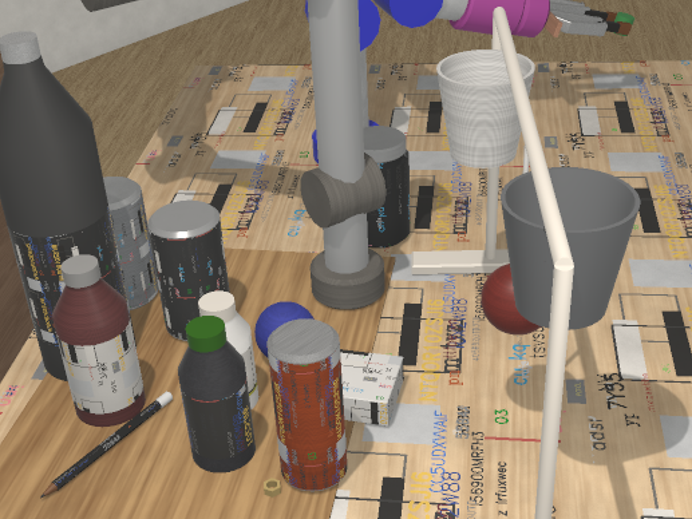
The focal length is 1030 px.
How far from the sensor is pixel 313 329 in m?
0.758

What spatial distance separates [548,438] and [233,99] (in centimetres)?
93.9

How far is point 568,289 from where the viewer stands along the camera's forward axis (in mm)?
581

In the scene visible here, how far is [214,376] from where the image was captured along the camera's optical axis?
0.778m

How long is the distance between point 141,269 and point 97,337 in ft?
0.613

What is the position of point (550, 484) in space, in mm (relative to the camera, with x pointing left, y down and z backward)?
(-130, 143, -661)

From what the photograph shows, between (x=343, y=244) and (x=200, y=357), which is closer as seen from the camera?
(x=200, y=357)

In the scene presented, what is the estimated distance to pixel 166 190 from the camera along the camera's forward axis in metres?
1.246

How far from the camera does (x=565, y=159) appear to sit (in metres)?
1.261

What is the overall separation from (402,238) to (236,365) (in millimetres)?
365

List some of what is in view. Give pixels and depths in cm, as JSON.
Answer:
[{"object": "can", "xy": [186, 260], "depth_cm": 92.4}, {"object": "cup", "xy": [589, 249], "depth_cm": 65.2}, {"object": "bottle", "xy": [97, 345], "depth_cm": 83.4}]

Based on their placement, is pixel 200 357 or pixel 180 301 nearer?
pixel 200 357

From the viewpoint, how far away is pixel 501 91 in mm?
832

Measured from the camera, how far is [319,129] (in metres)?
0.931

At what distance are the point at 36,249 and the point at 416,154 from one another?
0.570 meters

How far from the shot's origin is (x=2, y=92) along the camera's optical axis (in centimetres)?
81.2

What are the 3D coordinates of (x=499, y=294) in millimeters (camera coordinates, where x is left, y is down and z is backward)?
(-116, 27, -784)
